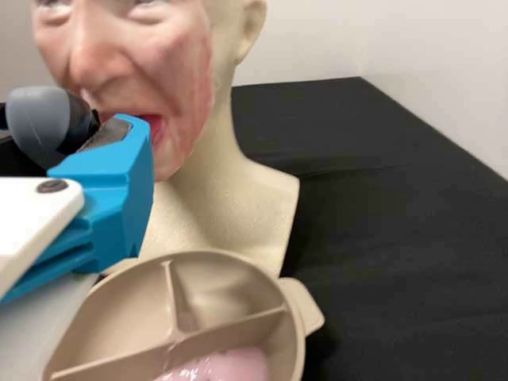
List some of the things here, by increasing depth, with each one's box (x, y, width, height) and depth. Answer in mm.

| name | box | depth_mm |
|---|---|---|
| mannequin head | [33, 0, 233, 181] | 202 |
| beige divided plate | [44, 251, 280, 130] | 290 |

